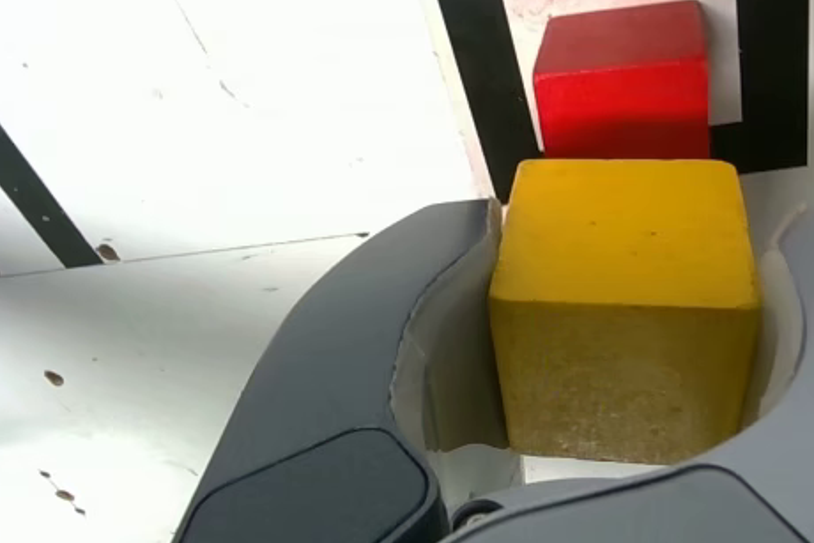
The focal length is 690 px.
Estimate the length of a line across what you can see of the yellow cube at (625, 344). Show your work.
Real size: about 5.3 cm
Endpoints: (625, 160), (625, 458)
Size in pixels = 458 - 160 = 298 px
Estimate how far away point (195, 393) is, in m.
0.325
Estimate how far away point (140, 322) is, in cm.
29.9
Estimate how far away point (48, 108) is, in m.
0.236
